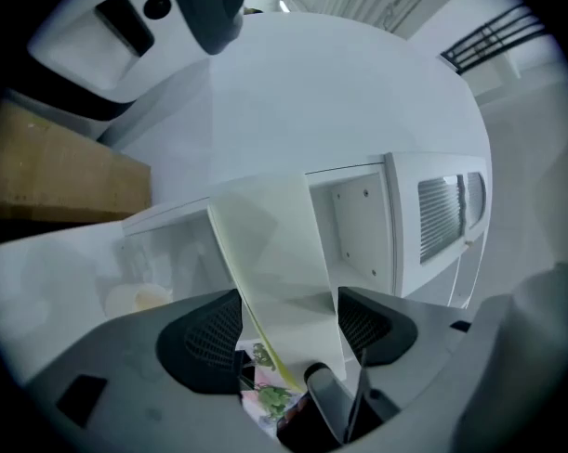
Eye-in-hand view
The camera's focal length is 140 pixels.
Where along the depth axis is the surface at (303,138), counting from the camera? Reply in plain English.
In this image, the depth of the surface at (303,138) is roughly 40.5 centimeters.
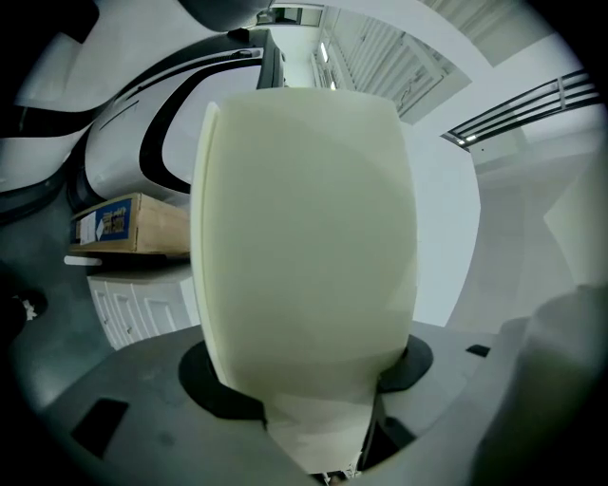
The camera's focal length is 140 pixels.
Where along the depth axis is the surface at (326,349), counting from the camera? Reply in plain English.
In this image, the depth of the surface at (326,349) is roughly 6.3 centimeters.
